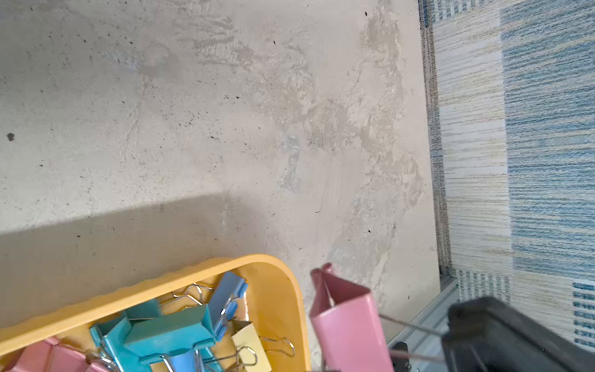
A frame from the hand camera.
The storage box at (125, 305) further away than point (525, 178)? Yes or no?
No

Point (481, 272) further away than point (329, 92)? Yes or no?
Yes

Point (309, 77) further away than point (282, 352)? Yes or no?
Yes

